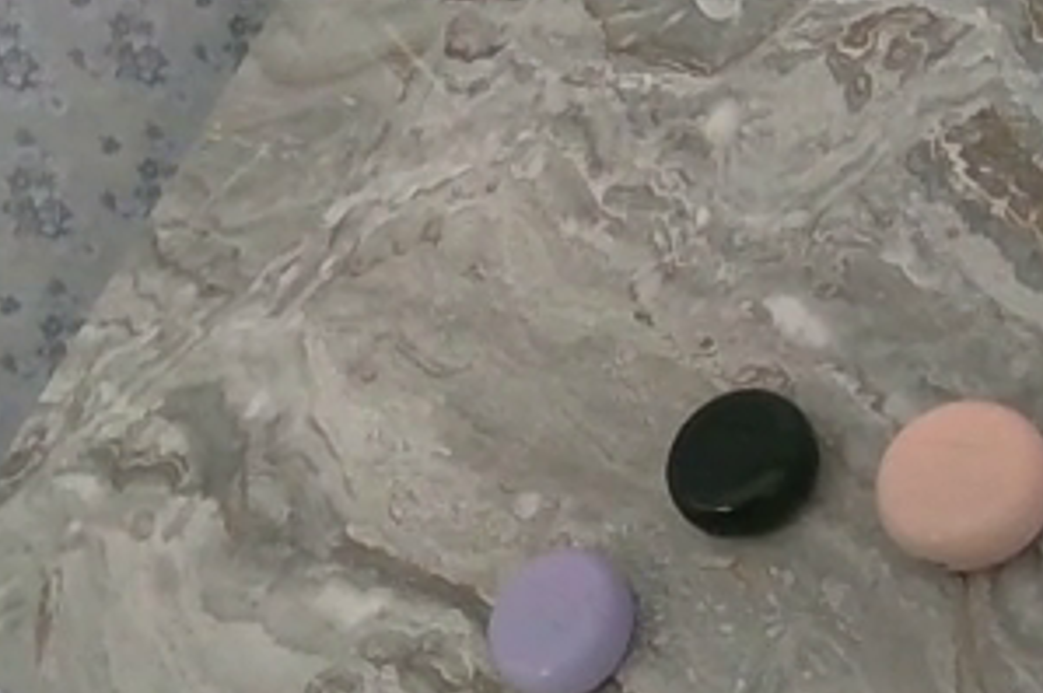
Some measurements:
Horizontal move in the image needed to bring the lilac round case located at (568, 624) to the pink round case located at (964, 481): right.
The black round case located at (743, 460), when compared with the pink round case located at (964, 481) in the photo, sits on the left.
Sliding the lilac round case located at (568, 624) over to the pink round case located at (964, 481) would move it in the image in this vertical direction: up.
Vertical direction in the photo, the lilac round case located at (568, 624) to the black round case located at (743, 460): up.
